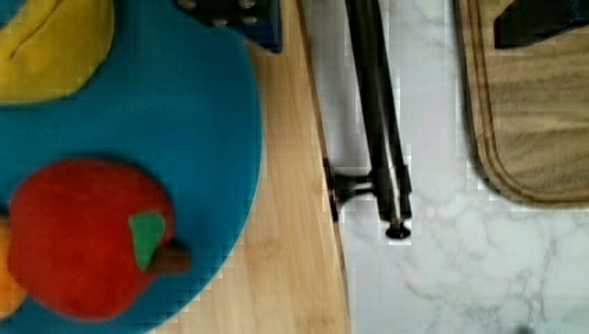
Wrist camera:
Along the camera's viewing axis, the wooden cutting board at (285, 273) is 24.1 cm out.
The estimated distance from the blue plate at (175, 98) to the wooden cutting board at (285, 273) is 11.5 cm.
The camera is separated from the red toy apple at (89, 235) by 17.6 cm.
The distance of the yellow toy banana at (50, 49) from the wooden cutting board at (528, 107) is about 32.4 cm.
